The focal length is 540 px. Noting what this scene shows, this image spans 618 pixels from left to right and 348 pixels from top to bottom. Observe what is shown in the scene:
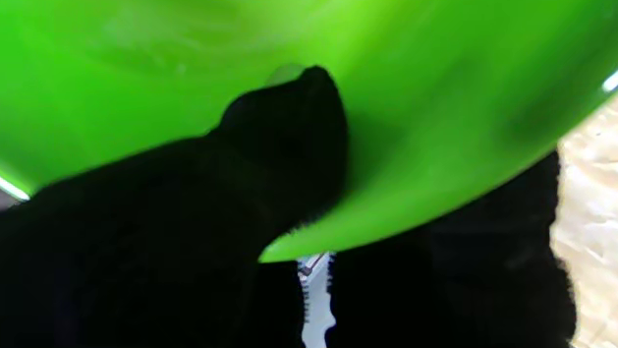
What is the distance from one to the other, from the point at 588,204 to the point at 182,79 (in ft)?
0.79

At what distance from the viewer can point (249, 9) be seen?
0.15 meters

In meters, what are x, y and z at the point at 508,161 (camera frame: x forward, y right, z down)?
(0.096, 0.035, -0.002)

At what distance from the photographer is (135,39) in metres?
0.15

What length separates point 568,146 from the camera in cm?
26.9

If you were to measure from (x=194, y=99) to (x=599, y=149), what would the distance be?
0.643 feet

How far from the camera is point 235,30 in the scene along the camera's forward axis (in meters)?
0.15

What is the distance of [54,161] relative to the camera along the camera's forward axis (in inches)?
5.12

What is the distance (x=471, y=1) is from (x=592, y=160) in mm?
181

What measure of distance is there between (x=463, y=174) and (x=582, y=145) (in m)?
0.19

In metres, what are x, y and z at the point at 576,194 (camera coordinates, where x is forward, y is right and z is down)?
(0.296, 0.142, 0.011)

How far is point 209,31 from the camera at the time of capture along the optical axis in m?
0.15

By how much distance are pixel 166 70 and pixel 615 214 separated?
246mm

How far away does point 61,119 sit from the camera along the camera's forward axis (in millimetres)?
135

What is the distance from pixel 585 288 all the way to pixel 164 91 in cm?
34.2

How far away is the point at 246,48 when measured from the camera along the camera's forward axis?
150 millimetres

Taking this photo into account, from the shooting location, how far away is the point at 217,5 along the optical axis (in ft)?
0.50

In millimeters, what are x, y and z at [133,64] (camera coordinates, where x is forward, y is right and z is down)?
(146, -49, -30)
